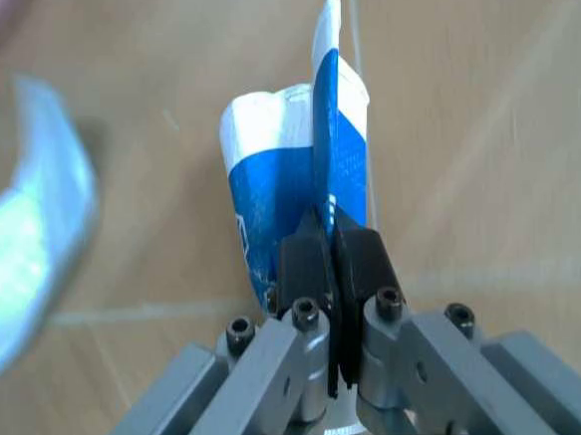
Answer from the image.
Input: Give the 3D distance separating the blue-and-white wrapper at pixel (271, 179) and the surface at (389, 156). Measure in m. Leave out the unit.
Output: 0.134
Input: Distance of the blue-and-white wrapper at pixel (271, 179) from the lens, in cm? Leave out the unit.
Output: 15.1
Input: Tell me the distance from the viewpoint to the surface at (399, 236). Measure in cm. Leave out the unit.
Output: 23.1
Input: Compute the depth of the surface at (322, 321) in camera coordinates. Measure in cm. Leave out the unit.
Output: 9.0
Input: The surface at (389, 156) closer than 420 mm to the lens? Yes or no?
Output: Yes.
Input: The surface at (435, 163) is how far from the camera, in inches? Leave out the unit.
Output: 9.5
